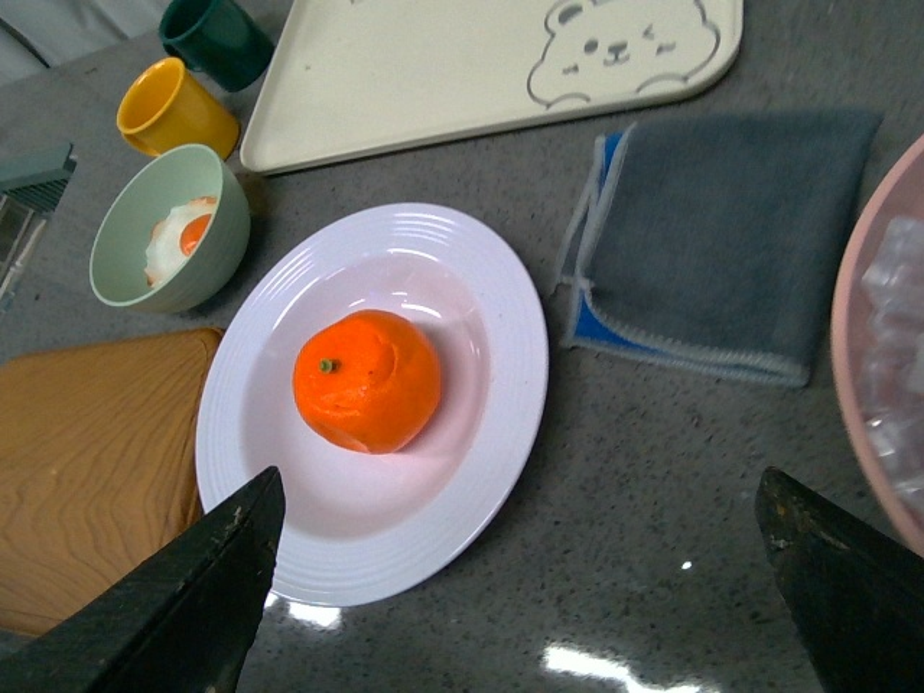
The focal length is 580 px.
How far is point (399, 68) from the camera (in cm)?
44.4
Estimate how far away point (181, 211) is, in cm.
45.5
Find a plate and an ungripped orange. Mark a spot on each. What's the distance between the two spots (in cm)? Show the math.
Plate: pixel (377, 523), depth ≈ 28.0 cm
Ungripped orange: pixel (367, 390), depth ≈ 27.0 cm
Offset in the image plane ≈ 6.6 cm
Depth offset = 28.0 - 27.0 = 1.0 cm
Distance = √(offset in the image plane² + depth offset²) = √(6.6² + 1.0²) = 6.7 cm
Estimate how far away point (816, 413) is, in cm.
23.5
